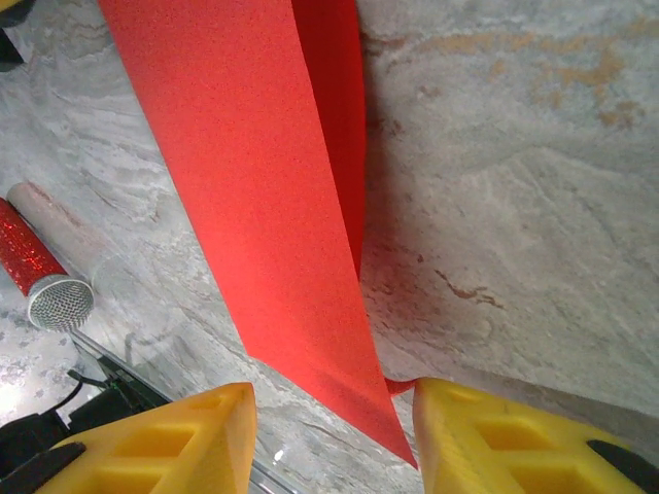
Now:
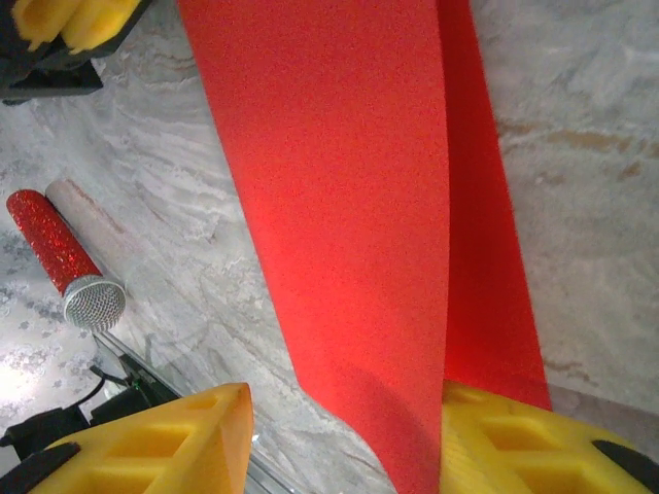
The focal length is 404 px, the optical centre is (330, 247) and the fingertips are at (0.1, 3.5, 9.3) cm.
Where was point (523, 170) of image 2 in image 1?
[404, 88]
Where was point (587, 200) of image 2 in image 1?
[463, 108]
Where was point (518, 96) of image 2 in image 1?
[388, 7]
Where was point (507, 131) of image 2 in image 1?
[384, 47]
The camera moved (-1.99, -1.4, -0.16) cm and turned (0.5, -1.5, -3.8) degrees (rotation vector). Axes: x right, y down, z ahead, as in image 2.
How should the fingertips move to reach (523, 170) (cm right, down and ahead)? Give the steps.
In image 1: (404, 88)
Lens distortion: small
With the camera's turn undone = (404, 88) rotated by (-0.5, 1.5, 3.8) degrees = (425, 97)
Parallax in x = 425 - 523 = -98 px
Pixels from centre = 425 - 330 = 95 px
Depth = (focal length * move right - pixels from centre * move ahead) / parallax = (404 * (-1.99) - 95 * (-0.16)) / (-98) = (-803.96 - (-15.2)) / (-98) = -788.76 / (-98) = 8.0 cm
Right of the camera = (x - centre x) * depth / focal length = (523 - 330) * 8.0 / 404 = 3.8 cm
Down from the camera = (y - centre y) * depth / focal length = (170 - 247) * 8.0 / 404 = -1.5 cm
Offset = (right, down, depth) - fingertips = (3.8, -1.5, 8.0) - (0.1, 3.5, 9.3) = (3.7, -5.0, -1.3) cm
Between the fingers? no
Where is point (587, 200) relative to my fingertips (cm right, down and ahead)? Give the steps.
In image 1: (463, 108)
Lens distortion: small
With the camera's turn undone = (463, 108) rotated by (-0.5, 1.5, 3.8) degrees = (483, 120)
Parallax in x = 483 - 587 = -104 px
Pixels from centre = 483 - 330 = 153 px
Depth = (focal length * move right - pixels from centre * move ahead) / parallax = (404 * (-1.99) - 153 * (-0.16)) / (-104) = (-803.96 - (-24.48)) / (-104) = -779.48 / (-104) = 7.5 cm
Right of the camera = (x - centre x) * depth / focal length = (587 - 330) * 7.5 / 404 = 4.8 cm
Down from the camera = (y - centre y) * depth / focal length = (200 - 247) * 7.5 / 404 = -0.9 cm
Offset = (right, down, depth) - fingertips = (4.8, -0.9, 7.5) - (0.1, 3.5, 9.3) = (4.7, -4.4, -1.8) cm
Between the fingers? no
